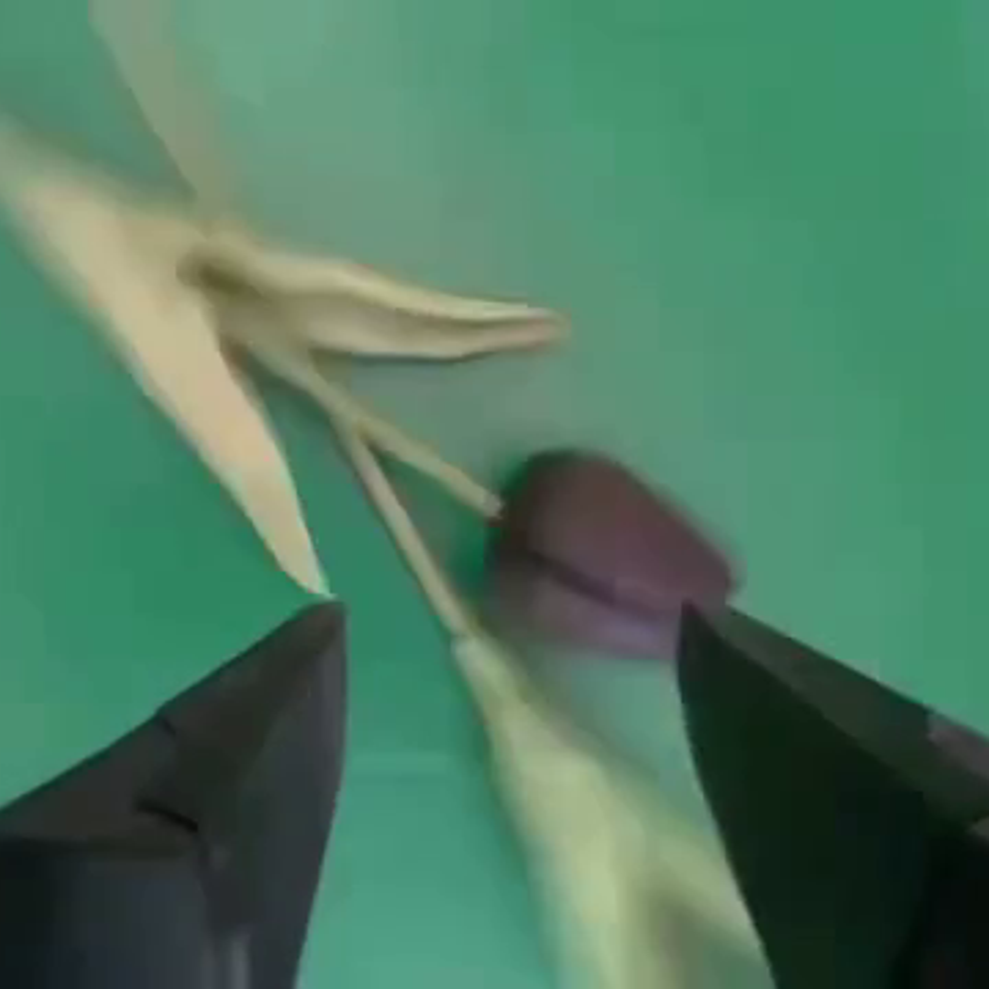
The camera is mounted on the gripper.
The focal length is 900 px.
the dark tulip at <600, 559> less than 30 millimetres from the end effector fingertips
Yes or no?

no

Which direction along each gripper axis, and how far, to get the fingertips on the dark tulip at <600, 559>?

right: 22 millimetres / down: 21 millimetres / forward: 67 millimetres

